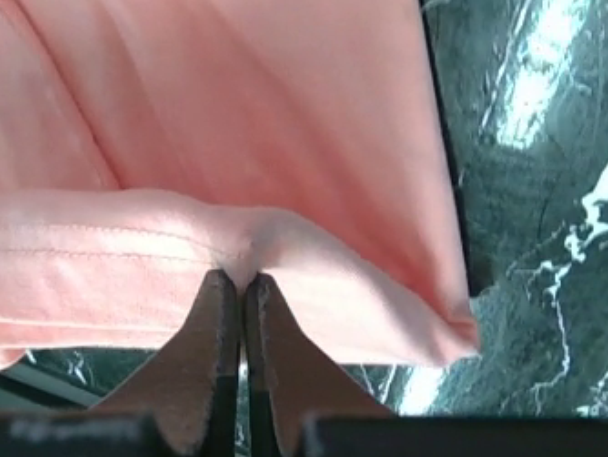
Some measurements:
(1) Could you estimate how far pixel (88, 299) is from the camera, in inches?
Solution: 6.7 inches
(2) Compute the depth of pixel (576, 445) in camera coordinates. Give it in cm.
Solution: 3.5 centimeters
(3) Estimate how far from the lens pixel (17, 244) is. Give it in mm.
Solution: 177 millimeters
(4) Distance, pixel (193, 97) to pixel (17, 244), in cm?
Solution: 9.1 centimeters
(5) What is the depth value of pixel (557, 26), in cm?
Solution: 20.2 centimeters
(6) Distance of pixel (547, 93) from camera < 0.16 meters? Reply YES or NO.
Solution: NO
